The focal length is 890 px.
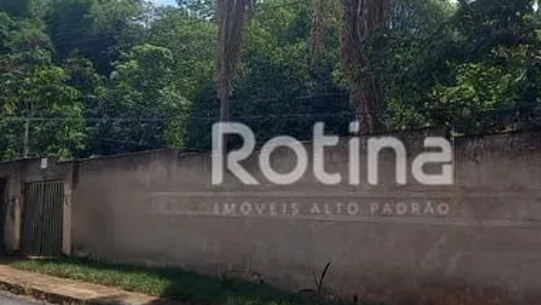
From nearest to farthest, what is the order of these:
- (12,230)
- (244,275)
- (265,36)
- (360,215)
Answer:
1. (360,215)
2. (244,275)
3. (12,230)
4. (265,36)

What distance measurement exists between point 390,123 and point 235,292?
152 inches

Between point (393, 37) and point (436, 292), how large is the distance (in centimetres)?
405

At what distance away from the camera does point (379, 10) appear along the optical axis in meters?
14.4

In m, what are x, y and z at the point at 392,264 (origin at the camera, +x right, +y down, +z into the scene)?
(1.61, 1.48, 11.61)

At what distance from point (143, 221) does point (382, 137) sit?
6.93 meters

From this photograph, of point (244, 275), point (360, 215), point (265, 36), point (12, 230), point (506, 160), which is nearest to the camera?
point (506, 160)

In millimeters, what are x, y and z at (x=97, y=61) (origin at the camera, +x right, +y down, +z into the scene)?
(-8669, -4549, 45475)

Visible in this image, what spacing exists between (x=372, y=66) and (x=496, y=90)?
1.88 meters

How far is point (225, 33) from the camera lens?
16.2m

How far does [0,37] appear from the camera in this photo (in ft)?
142

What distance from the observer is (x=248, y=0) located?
634 inches

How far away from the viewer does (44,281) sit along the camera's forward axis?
54.0ft

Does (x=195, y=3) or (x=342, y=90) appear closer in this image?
(x=342, y=90)

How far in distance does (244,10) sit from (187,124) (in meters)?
11.5

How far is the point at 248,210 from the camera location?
1449 cm

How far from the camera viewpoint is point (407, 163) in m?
11.5

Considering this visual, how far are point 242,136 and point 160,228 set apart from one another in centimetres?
235

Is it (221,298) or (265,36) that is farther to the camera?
(265,36)

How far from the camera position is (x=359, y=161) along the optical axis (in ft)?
40.5

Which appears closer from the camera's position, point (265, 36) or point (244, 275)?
point (244, 275)

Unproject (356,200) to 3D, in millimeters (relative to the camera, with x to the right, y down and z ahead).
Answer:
(1212, 669, 12367)

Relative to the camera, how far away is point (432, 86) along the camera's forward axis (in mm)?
12132
